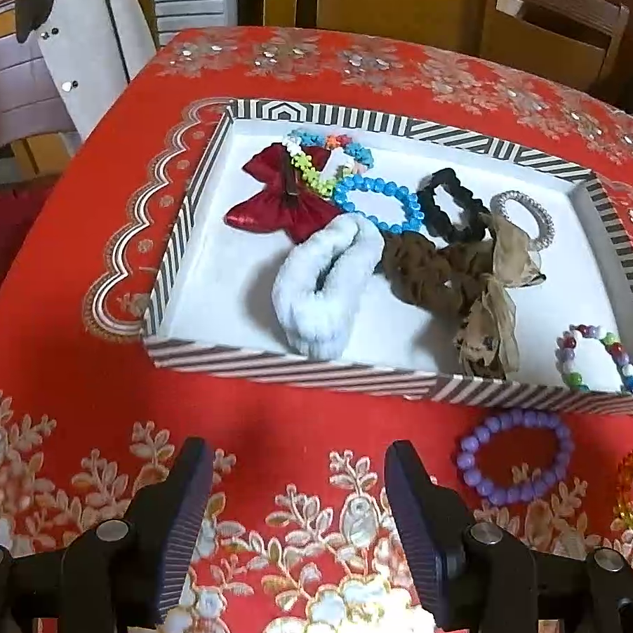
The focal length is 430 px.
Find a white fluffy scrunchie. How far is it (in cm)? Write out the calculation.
Location: (322, 296)
Endpoints: (280, 266), (361, 296)
Span in pixels = √((361 - 280)² + (296 - 266)²) = 86 px
Actual span ≈ 4.2 cm
Depth = focal length × actual span / span in pixels = 430 × 4.2 / 86 = 21.0 cm
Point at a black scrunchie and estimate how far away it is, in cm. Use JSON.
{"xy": [448, 205], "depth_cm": 30.3}
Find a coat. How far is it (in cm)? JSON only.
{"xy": [84, 31], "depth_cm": 55.0}
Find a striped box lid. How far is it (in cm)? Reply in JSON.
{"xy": [288, 370], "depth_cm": 20.7}
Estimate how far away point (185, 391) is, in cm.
22.3
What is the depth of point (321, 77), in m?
0.40
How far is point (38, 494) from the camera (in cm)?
18.9
